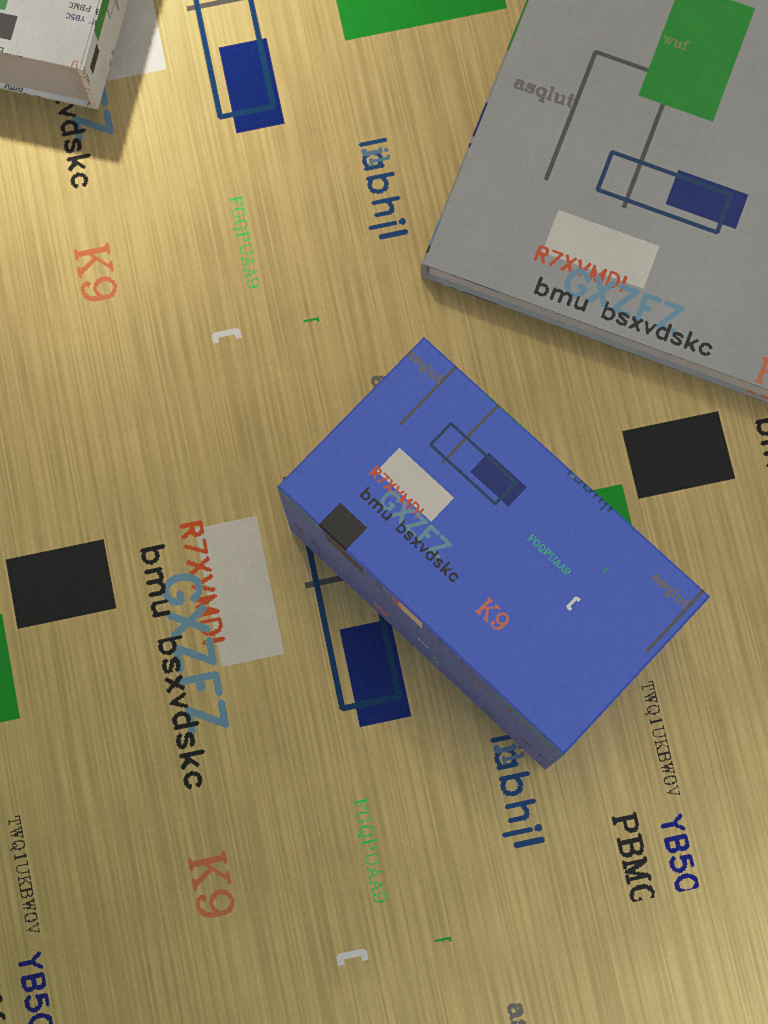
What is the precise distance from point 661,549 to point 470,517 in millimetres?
105

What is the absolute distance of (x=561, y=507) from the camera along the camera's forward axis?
0.595 m

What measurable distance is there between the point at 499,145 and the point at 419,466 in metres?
0.150

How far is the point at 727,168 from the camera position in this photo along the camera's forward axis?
0.681 m

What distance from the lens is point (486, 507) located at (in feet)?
1.952

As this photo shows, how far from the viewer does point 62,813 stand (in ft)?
2.145

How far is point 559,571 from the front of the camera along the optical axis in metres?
0.591

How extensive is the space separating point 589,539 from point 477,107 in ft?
0.647

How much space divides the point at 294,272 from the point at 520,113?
0.101 metres

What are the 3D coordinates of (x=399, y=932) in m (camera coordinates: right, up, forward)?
(0.005, -0.145, 0.645)

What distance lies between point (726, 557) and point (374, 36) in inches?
9.32

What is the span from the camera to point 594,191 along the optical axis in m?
0.680

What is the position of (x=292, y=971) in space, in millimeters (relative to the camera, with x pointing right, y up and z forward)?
(-31, -158, 643)

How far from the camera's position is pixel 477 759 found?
65.6 centimetres

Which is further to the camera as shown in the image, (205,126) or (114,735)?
(205,126)

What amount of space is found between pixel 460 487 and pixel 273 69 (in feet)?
0.672

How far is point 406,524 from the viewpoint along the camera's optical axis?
594mm

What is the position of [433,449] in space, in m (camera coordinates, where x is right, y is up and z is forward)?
(0.016, 0.020, 0.599)

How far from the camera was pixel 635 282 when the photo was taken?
0.673m

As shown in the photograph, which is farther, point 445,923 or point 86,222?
point 86,222
